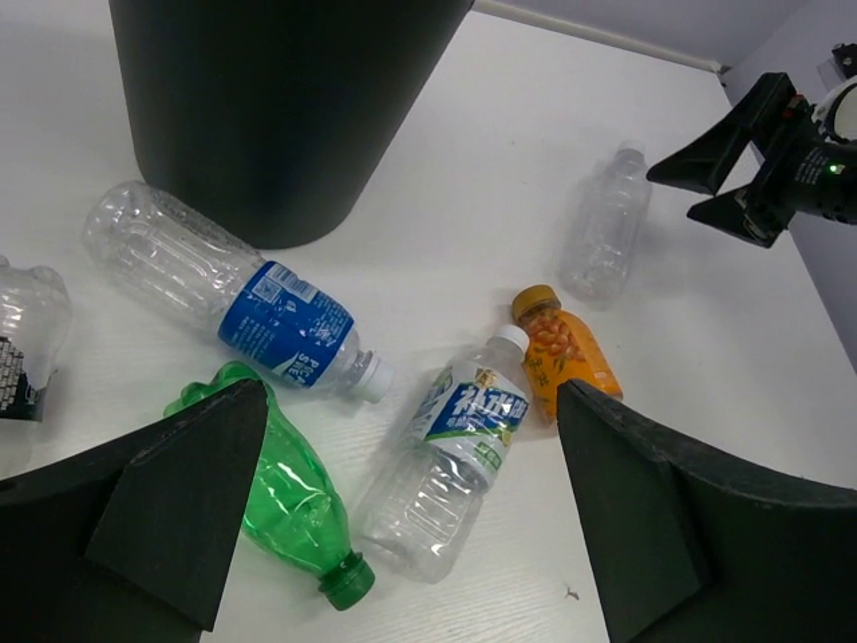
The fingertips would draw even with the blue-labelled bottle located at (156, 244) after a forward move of 15.9 cm.
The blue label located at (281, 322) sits 19.5 cm from the gripper's fingertips.
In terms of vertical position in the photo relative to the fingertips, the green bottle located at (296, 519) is further down.
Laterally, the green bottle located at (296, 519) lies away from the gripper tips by 7.1 cm left.
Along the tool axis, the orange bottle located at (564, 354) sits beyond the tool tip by 16.1 cm.
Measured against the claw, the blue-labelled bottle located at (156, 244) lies left.
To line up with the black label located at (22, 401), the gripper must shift left.
